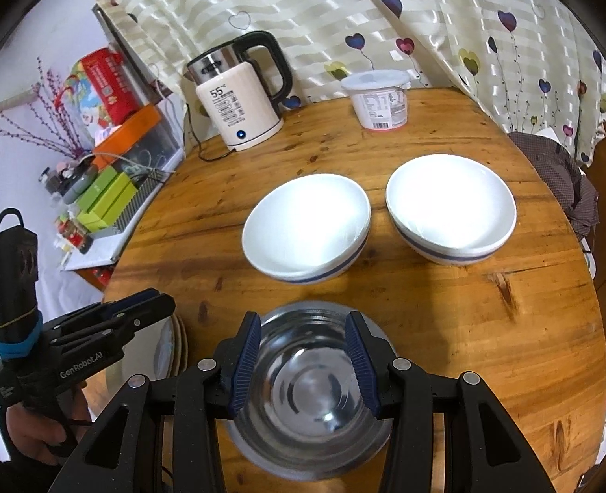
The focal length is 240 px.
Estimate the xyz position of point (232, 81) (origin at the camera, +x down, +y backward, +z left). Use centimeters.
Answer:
(-32.1, -37.7, 13.5)

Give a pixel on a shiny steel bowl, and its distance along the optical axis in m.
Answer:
[308,401], 0.162 m

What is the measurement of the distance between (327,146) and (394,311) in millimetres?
295

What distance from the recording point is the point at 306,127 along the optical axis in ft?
1.496

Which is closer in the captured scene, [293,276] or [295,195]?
[293,276]

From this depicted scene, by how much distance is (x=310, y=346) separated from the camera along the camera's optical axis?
0.610ft

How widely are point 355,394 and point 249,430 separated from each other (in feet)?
0.271

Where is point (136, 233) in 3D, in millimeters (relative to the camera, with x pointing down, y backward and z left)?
(-33, -460, 381)

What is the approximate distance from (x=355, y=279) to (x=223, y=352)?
158 mm

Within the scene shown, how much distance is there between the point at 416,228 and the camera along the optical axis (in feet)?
0.625

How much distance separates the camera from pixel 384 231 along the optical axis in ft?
0.783

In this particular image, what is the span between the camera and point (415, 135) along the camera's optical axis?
32.7cm

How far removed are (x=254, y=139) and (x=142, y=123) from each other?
0.438m

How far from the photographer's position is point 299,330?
17.9 centimetres

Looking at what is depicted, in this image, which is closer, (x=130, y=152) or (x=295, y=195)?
(x=295, y=195)

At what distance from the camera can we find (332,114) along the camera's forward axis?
465mm

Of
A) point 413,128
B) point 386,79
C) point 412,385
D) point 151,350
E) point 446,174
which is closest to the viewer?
point 412,385

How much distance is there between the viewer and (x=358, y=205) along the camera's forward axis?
0.198 meters
